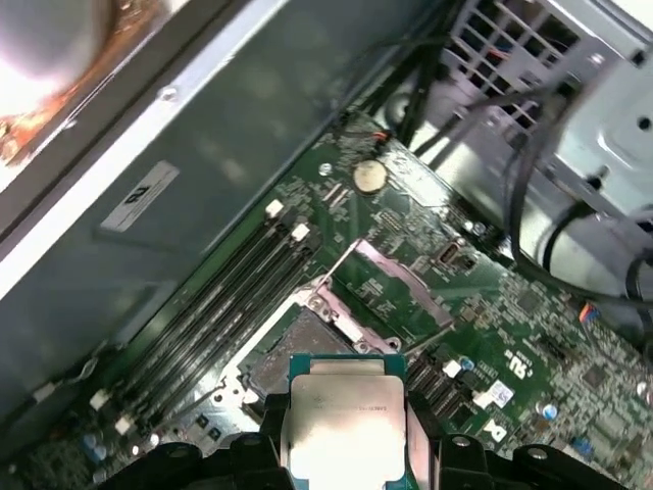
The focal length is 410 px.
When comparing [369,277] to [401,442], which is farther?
[369,277]

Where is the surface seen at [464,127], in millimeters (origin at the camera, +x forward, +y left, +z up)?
(269, -93, 81)

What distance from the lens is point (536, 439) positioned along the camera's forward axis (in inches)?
9.34

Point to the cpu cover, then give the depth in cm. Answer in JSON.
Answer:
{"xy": [347, 315], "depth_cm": 23.1}

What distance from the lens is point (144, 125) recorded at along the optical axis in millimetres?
101

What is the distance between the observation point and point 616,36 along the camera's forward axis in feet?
0.57

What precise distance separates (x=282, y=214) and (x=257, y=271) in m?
0.04

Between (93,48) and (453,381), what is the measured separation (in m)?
0.31

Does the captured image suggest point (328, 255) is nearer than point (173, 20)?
No

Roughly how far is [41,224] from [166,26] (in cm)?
5.9

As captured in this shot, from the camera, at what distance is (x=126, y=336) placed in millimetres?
241

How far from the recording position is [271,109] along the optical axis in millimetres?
172

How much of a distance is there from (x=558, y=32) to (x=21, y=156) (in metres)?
0.33

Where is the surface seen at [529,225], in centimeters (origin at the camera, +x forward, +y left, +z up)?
(26.1, -13.3, 1.6)

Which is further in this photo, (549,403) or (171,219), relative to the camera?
(549,403)

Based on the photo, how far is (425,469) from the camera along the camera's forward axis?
0.12 meters

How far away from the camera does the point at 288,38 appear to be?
0.420ft

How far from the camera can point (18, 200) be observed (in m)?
0.10
